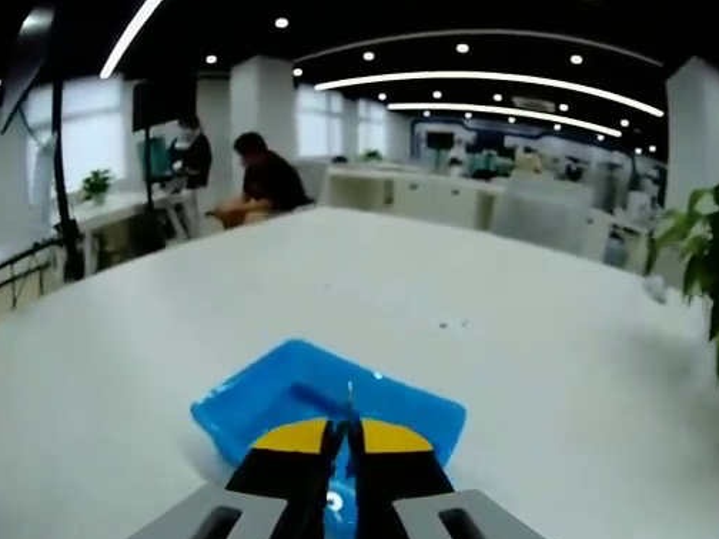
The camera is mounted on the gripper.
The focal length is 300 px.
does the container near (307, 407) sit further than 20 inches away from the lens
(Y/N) N.
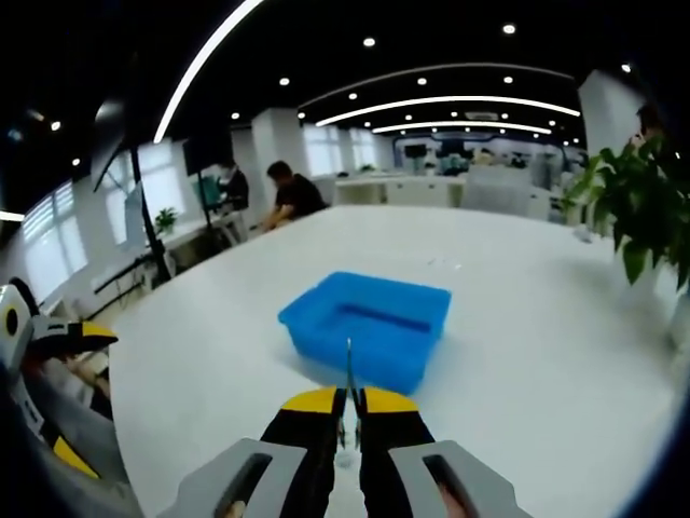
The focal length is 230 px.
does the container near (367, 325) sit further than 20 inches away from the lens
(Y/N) N.
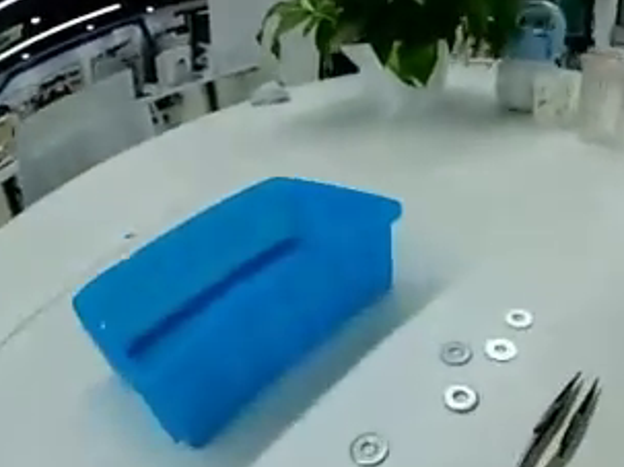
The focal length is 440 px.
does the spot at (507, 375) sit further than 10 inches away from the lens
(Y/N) N.
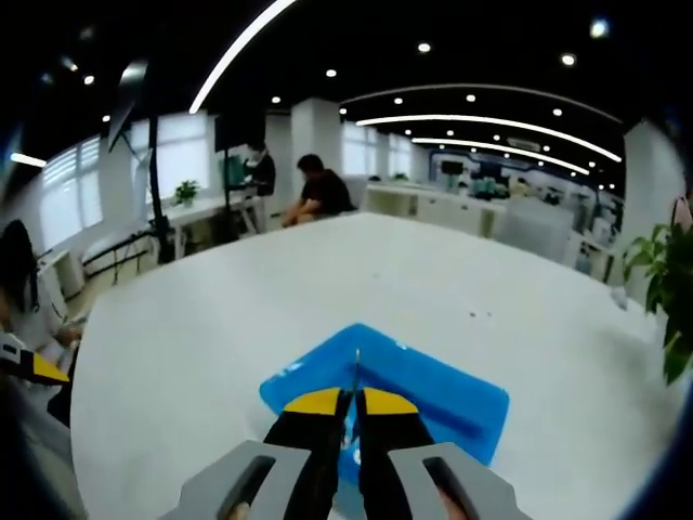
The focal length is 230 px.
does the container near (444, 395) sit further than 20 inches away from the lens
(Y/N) N.
